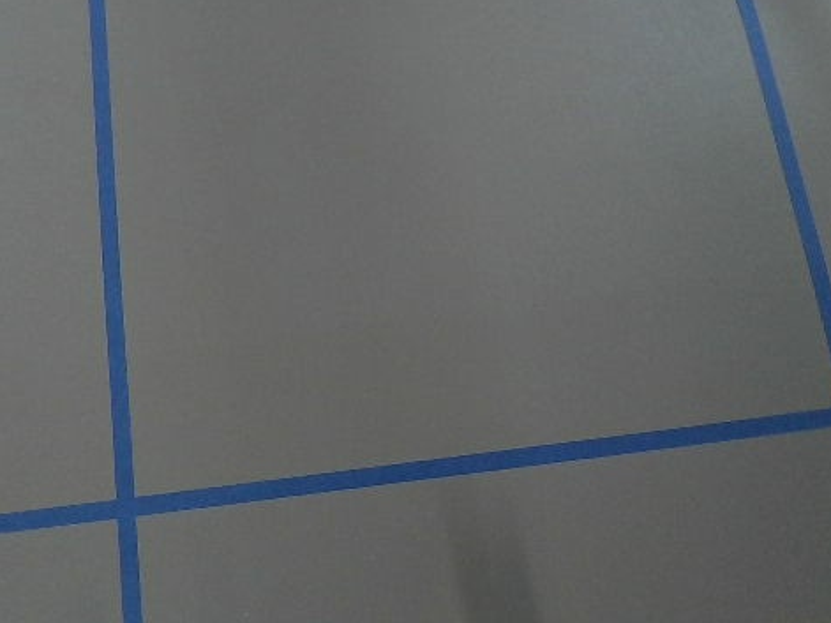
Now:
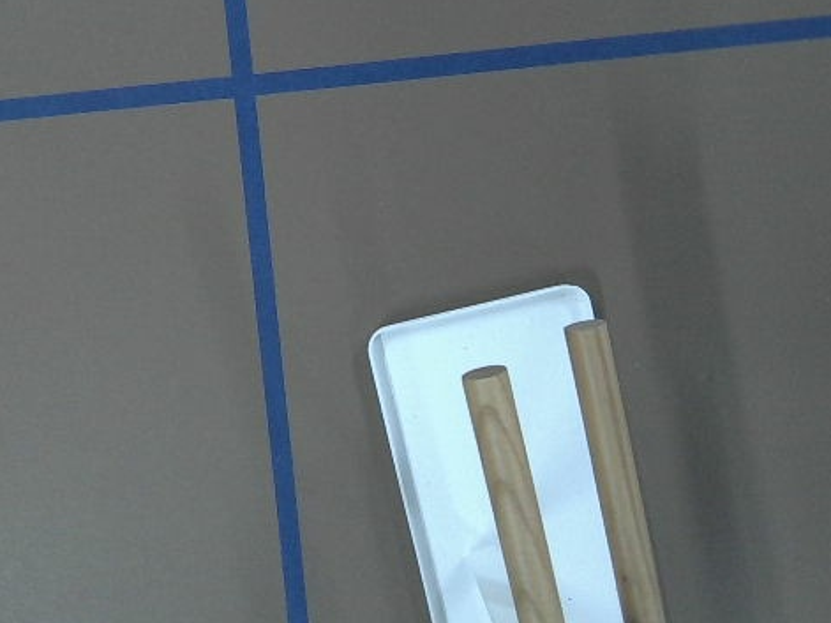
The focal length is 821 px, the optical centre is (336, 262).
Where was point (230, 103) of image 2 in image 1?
[113, 524]
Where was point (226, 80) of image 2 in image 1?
[111, 503]
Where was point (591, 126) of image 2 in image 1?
[430, 538]
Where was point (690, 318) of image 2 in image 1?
out of view
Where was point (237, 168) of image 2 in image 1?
[116, 584]
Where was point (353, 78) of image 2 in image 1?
[221, 499]
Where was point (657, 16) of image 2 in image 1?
[479, 440]
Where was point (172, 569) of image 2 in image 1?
out of view
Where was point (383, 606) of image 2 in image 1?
out of view
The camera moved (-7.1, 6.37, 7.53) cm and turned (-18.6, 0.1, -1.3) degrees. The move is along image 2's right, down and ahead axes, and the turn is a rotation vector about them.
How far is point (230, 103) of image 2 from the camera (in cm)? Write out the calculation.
Same point in image 1: (113, 524)
Lens distortion: small
Without the rotation = (113, 524) rotated by (18.6, -0.1, 1.3) degrees = (119, 244)
Parallax in y = 244 − 103 = 141 px
Pixels from centre = 244 − 262 = -18 px
Depth = (focal length × move down − pixels from centre × move ahead) ÷ parallax = (821 × 6.37 − (-18) × 7.53) ÷ 141 = (5229.77 − (-135.54)) ÷ 141 = 5365.31 ÷ 141 = 38.1 cm
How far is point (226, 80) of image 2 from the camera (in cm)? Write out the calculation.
Same point in image 1: (111, 503)
Lens distortion: small
Without the rotation = (111, 503) rotated by (18.6, -0.1, 1.3) degrees = (116, 225)
Parallax in y = 225 − 80 = 145 px
Pixels from centre = 225 − 262 = -37 px
Depth = (focal length × move down − pixels from centre × move ahead) ÷ parallax = (821 × 6.37 − (-37) × 7.53) ÷ 145 = (5229.77 − (-278.61)) ÷ 145 = 5508.38 ÷ 145 = 38.0 cm
